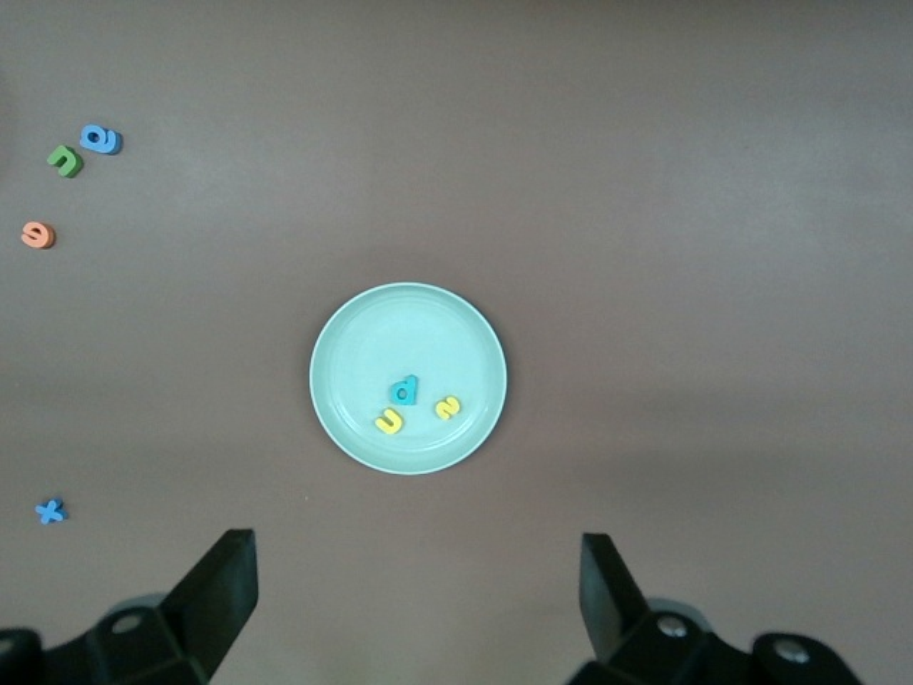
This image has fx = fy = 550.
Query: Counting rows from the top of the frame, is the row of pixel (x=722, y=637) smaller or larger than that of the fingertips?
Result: larger
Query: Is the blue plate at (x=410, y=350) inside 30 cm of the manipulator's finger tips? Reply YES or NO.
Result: NO
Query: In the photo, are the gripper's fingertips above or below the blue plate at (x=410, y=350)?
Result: below
